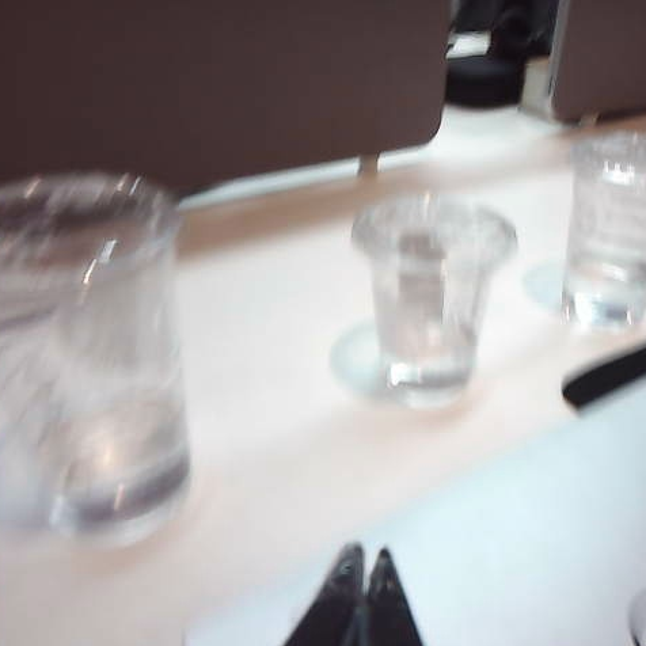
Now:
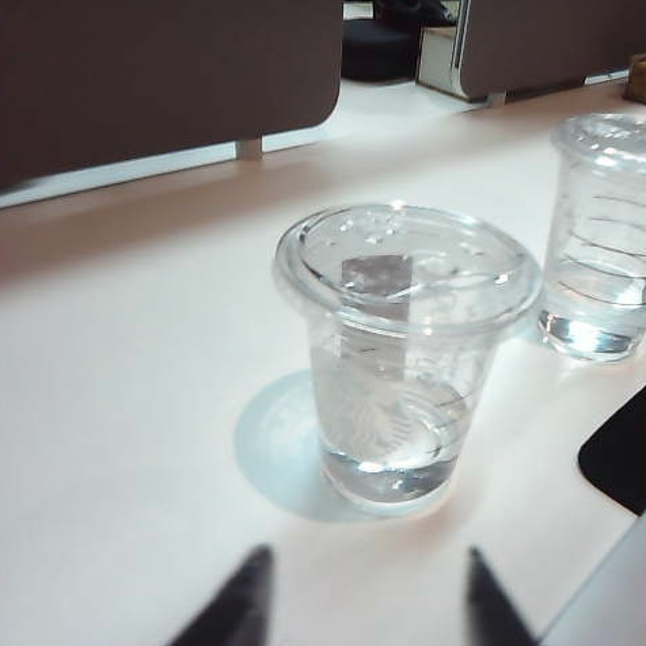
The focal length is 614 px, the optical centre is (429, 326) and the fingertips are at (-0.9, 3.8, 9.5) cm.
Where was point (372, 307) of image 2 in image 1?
[406, 253]
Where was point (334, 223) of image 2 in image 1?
[392, 210]
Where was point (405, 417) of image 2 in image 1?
[427, 332]
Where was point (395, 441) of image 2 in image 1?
[422, 350]
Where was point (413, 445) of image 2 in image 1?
[433, 354]
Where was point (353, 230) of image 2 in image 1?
[403, 215]
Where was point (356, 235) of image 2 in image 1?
[404, 218]
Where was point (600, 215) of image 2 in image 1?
[602, 212]
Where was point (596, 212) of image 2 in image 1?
[599, 210]
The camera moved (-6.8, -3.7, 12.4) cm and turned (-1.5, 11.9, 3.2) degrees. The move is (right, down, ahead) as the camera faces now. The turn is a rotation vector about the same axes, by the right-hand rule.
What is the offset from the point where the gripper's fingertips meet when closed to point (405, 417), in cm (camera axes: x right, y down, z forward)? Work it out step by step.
In image 1: (427, 332)
Lens distortion: small
Without the rotation = (427, 332) rotated by (1.5, -11.9, -3.2) degrees = (297, 320)
Shift in x = 297 - 405 = -108 px
Pixels from centre = 297 - 429 = -132 px
Depth = (focal length × move right - pixels from centre × move ahead) / shift = (614 × (-6.8) - (-132) × 12.4) / (-108) = (-4175.2 - (-1636.8)) / (-108) = -2538.4 / (-108) = 23.5 cm
Right of the camera = (x - centre x) × depth / focal length = (405 - 429) × 23.5 / 614 = -0.9 cm
Down from the camera = (y - centre y) × depth / focal length = (417 - 326) × 23.5 / 614 = 3.5 cm
From the fingertips = (right, down, depth) - fingertips = (-0.9, 3.5, 23.5) - (-0.9, 3.8, 9.5) = (0.0, -0.3, 14.0) cm
Between the fingers? no
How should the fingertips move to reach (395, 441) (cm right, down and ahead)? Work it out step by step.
In image 1: (422, 350)
Lens distortion: small
Without the rotation = (422, 350) rotated by (1.5, -11.9, -3.2) degrees = (293, 338)
Shift in y = 338 - 441 = -103 px
Pixels from centre = 338 - 326 = 12 px
Depth = (focal length × move down - pixels from centre × move ahead) / shift = (614 × (-3.7) - 12 × 12.4) / (-103) = (-2271.8 - 148.8) / (-103) = -2420.6 / (-103) = 23.5 cm
Right of the camera = (x - centre x) × depth / focal length = (395 - 429) × 23.5 / 614 = -1.3 cm
Down from the camera = (y - centre y) × depth / focal length = (441 - 326) × 23.5 / 614 = 4.4 cm
From the fingertips = (right, down, depth) - fingertips = (-1.3, 4.4, 23.5) - (-0.9, 3.8, 9.5) = (-0.4, 0.6, 14.0) cm
Between the fingers? no
